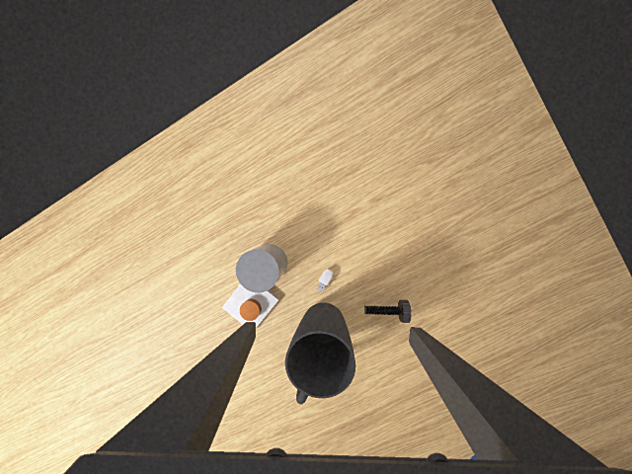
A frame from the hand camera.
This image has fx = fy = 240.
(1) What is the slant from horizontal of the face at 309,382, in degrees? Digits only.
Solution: 88
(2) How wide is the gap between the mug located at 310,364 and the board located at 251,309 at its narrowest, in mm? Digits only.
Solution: 40
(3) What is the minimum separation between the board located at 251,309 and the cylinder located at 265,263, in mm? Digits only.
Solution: 5
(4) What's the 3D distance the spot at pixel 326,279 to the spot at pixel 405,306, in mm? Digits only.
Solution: 105
